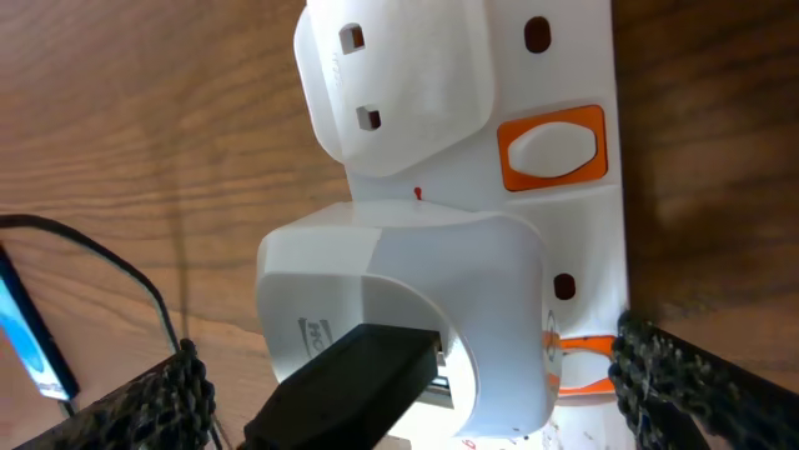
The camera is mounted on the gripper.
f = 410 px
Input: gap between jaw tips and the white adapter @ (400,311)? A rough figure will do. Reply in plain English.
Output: I'd put it at 3 centimeters.
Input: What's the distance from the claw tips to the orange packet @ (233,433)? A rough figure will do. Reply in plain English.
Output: This photo doesn't show any orange packet.
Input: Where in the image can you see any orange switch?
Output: (584,363)
